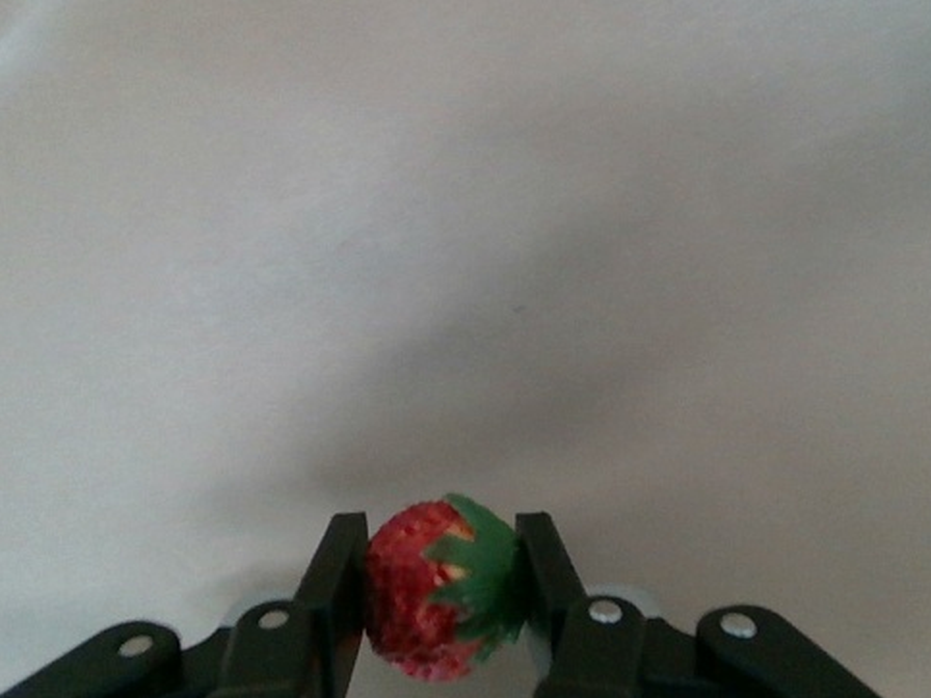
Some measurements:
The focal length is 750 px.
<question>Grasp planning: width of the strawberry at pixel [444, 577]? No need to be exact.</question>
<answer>29 millimetres</answer>
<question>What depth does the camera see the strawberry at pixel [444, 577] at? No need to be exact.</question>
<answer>131 millimetres</answer>
